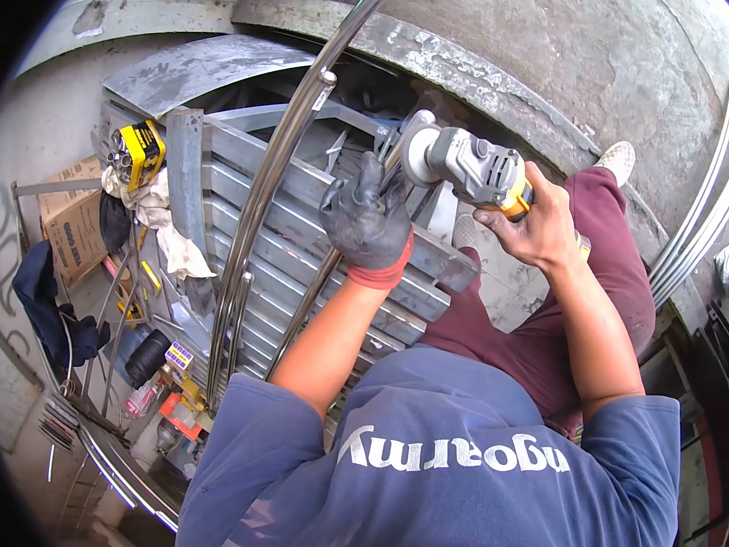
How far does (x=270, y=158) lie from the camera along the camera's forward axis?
361 millimetres

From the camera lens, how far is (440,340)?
1.752ft

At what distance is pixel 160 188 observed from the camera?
46.4 cm

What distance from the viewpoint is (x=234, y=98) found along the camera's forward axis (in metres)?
0.995

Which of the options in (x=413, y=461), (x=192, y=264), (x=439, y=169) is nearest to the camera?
(x=413, y=461)

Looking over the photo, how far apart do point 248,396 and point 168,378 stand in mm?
1462

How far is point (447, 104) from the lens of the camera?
82.9 centimetres

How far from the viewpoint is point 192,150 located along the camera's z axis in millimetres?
369

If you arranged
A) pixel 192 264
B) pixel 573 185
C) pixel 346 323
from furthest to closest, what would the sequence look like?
pixel 573 185 → pixel 192 264 → pixel 346 323

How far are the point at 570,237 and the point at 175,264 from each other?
636 mm

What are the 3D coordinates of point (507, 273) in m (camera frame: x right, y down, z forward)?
(0.711, -0.003, 1.271)

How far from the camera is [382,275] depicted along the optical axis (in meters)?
0.368

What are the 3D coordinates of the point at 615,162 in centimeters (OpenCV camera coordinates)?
(69.6, -32.8, 50.5)

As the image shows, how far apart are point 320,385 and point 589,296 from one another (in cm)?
37.1

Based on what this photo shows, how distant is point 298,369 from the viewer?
1.157 ft

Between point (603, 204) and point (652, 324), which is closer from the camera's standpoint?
point (652, 324)

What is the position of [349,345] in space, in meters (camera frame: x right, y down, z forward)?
(-0.022, 0.097, 0.376)

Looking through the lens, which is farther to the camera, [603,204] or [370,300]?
[603,204]

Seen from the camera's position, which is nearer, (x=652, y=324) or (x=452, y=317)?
(x=652, y=324)

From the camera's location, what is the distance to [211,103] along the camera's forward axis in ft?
2.691

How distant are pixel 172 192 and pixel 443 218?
517 mm

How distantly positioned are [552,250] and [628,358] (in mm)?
195

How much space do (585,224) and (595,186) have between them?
0.541 ft
